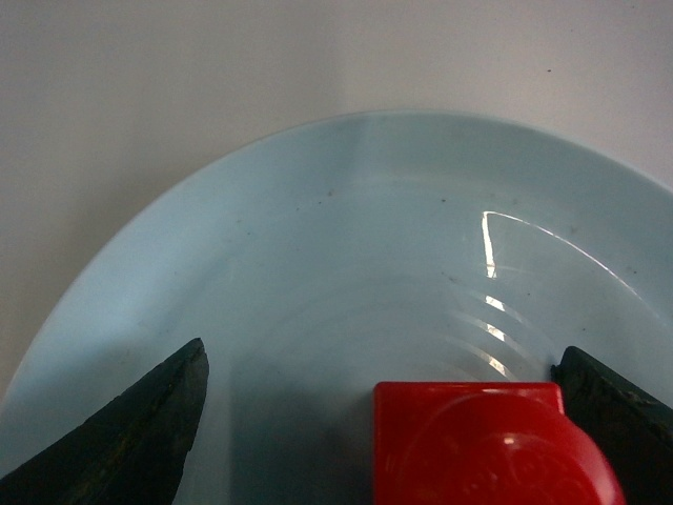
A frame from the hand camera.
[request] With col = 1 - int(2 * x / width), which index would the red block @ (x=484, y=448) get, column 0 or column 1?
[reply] Column 0.
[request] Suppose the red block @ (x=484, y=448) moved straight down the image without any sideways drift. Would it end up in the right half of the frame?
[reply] Yes.
